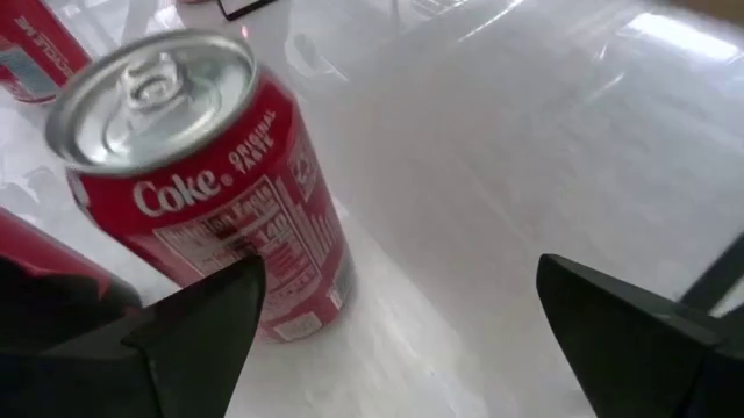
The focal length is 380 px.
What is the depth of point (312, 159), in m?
0.12
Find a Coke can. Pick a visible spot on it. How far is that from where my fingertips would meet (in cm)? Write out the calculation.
Where the fingertips would meet: at (409, 273), depth: about 10.9 cm
Coke can: at (198, 186), depth: about 8.9 cm
Forward = object depth - fingertip depth = 8.9 - 10.9 = -2.0 cm
Right of the fingertips: about -5.2 cm
Down from the fingertips: about -2.4 cm
Total distance = sqrt(forward^2 + right^2 + down^2) = sqrt((-2.0)^2 + (-5.2)^2 + (-2.4)^2) = 6.1 cm
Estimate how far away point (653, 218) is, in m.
0.19
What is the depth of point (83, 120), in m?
0.09
